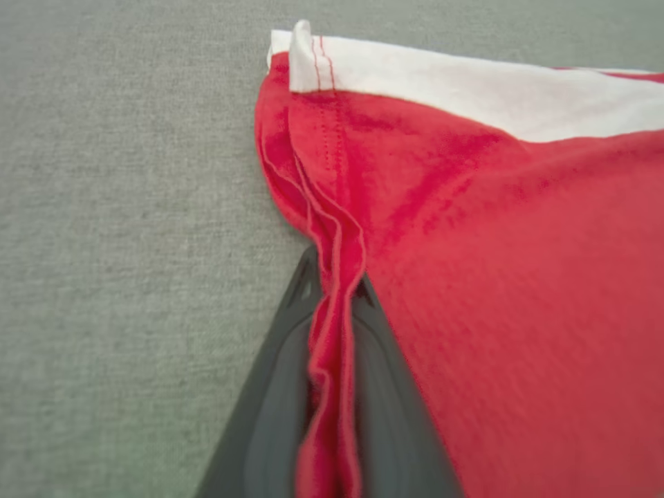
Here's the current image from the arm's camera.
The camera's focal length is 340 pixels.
checking depth order, pixel x=200, y=56 or pixel x=76, y=263 nearer the camera?
(A) pixel x=200, y=56
(B) pixel x=76, y=263
B
What is the depth value of pixel x=422, y=223?
(A) 4.1 inches
(B) 6.5 inches
A
Find the distance between pixel x=203, y=306 and pixel x=76, y=263.
(A) 1.6 inches
(B) 2.3 inches
(C) 0.8 inches
(D) 1.1 inches
A
which is nearer, pixel x=59, y=144 or pixel x=203, y=306
(A) pixel x=59, y=144
(B) pixel x=203, y=306
B
What's farther from the viewpoint: pixel x=90, y=126 or pixel x=83, y=482?
(A) pixel x=83, y=482
(B) pixel x=90, y=126
B
What's the spatial distance between pixel x=422, y=223 and pixel x=83, y=482?
(A) 9.3 inches
(B) 4.3 inches
B
